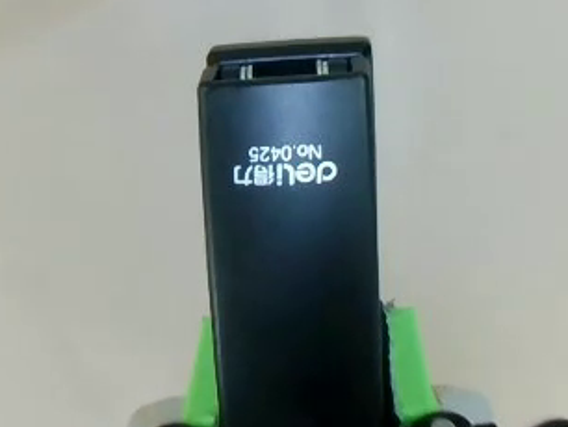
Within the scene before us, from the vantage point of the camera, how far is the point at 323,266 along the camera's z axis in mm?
106

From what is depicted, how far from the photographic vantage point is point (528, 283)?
32.2cm

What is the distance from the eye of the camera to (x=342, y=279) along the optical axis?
0.106 m

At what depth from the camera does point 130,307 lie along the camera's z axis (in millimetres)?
337

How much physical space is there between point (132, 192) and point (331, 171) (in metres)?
0.245

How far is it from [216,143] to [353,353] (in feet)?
0.132

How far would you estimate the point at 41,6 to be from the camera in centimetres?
33.1

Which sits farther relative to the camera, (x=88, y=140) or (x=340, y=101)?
(x=88, y=140)

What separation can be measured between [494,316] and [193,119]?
17.9 cm

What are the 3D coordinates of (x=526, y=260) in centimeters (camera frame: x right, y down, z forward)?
(12.0, 2.5, 32.1)

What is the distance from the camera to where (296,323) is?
10.7cm

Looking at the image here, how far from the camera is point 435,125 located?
0.321 metres

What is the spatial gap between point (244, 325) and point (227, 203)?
0.020m

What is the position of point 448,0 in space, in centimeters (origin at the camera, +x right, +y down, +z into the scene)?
(8.2, -10.4, 31.6)

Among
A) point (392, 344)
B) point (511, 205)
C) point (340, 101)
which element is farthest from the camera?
point (511, 205)

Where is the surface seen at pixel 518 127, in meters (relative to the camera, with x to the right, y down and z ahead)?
(0.116, -0.041, 0.317)

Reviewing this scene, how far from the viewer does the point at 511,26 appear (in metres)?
0.314

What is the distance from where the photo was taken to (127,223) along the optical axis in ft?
1.098

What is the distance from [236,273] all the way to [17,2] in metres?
0.291

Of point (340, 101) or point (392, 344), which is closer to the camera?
point (340, 101)

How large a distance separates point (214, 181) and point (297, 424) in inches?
1.70

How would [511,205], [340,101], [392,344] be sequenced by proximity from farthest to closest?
1. [511,205]
2. [392,344]
3. [340,101]
